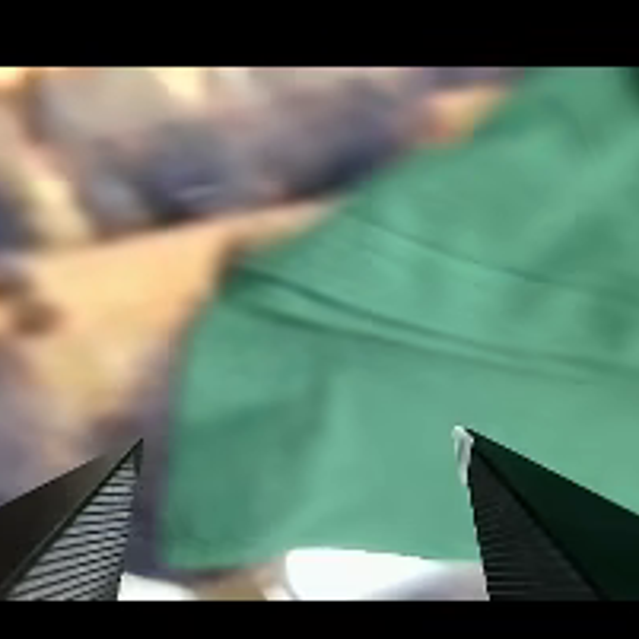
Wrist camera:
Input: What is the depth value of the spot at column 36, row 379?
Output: 22.3 cm
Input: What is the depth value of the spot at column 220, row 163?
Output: 21.9 cm
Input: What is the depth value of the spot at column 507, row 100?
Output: 24.3 cm
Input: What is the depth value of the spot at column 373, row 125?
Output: 23.1 cm
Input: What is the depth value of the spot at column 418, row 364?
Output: 26.6 cm
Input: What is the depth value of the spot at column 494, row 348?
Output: 27.5 cm
